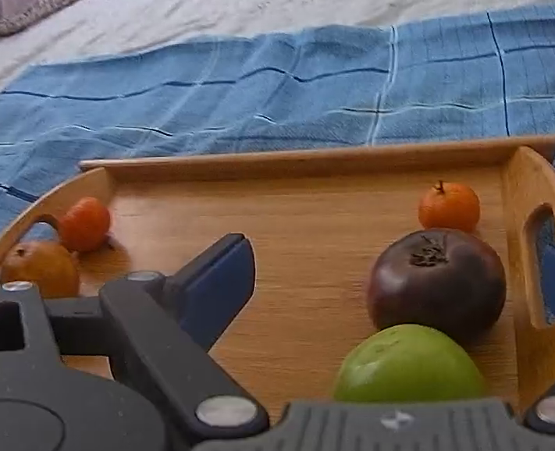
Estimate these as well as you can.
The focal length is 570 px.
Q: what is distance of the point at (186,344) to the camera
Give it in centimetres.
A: 7.9 centimetres
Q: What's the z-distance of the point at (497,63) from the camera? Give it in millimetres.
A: 511 millimetres
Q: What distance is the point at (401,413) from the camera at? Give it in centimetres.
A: 6.1 centimetres
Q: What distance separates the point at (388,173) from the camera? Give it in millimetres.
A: 398 millimetres
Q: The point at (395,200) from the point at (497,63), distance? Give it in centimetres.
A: 23.5 centimetres
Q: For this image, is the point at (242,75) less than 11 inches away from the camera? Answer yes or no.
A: No
